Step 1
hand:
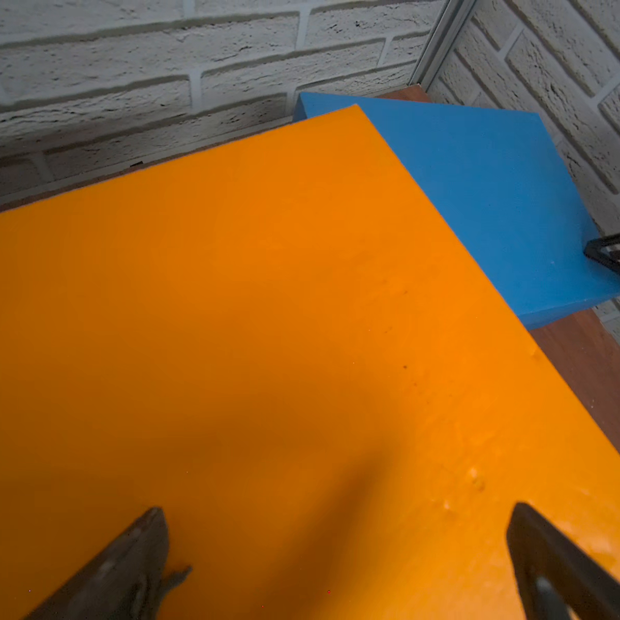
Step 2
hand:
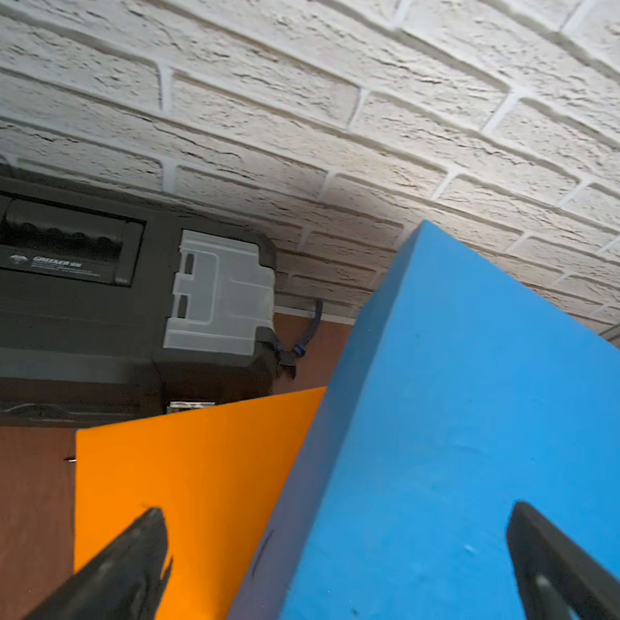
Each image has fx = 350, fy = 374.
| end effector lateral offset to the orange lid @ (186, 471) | 4 inches to the left |
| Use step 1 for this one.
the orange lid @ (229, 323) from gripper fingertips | 3 inches |
